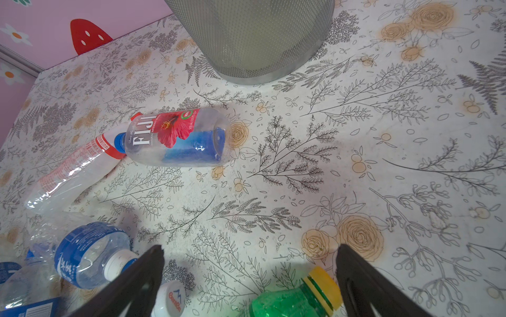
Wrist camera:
(1) If you listed the objects in the order a Hebrew reader scans a line, which comes first, the yellow cap seen at [326, 287] or the Fiji bottle seen at [178, 137]?
Solution: the yellow cap
(2) Coming at the Fiji bottle seen at [178, 137] from the side opposite the yellow cap seen at [326, 287]: is that the right or left in the camera image?
Solution: left
